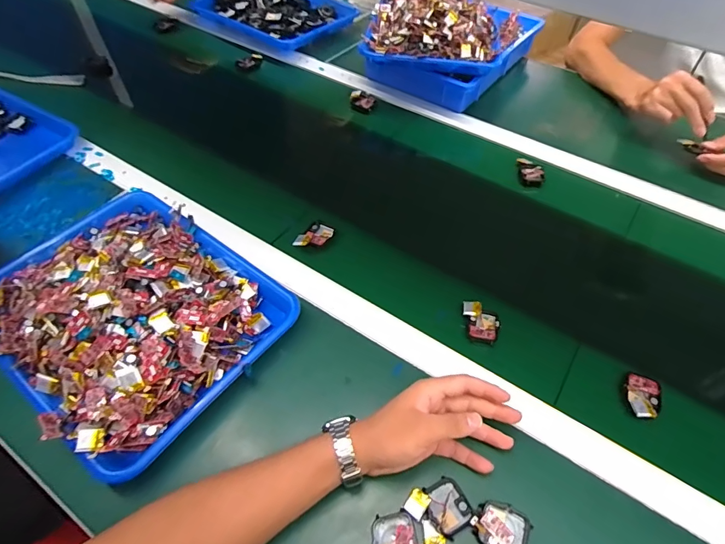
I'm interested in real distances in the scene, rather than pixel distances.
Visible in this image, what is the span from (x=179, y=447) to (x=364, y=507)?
0.186m

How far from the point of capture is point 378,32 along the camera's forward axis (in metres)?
0.749

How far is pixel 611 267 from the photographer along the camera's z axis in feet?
3.047

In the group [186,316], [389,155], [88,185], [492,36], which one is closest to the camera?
[186,316]

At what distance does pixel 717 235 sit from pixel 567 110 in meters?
0.346

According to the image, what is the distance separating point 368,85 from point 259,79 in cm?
22.6

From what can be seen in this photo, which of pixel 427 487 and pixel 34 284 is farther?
pixel 34 284

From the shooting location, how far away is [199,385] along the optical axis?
0.458 m

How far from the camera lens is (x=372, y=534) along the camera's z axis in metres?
0.376

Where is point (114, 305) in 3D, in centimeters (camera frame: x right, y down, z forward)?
(-25.9, 3.6, 46.7)

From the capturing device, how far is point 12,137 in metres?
0.739

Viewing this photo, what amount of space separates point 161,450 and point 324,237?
12.05 inches

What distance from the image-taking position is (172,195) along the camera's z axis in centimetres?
64.9

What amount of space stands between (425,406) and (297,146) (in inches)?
33.78

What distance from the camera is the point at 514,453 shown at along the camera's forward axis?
1.328ft

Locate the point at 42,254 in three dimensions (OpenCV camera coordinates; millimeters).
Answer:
(-399, -22, 563)

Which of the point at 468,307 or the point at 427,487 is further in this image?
the point at 468,307

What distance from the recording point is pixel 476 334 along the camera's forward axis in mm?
491

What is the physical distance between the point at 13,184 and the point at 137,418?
1.533 feet

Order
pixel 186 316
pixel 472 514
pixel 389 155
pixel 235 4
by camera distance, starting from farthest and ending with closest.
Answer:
pixel 235 4
pixel 389 155
pixel 186 316
pixel 472 514

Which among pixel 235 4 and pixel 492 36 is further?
pixel 235 4

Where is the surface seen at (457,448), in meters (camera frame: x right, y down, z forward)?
(0.094, 0.172, 0.407)

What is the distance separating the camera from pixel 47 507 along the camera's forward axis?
652 mm
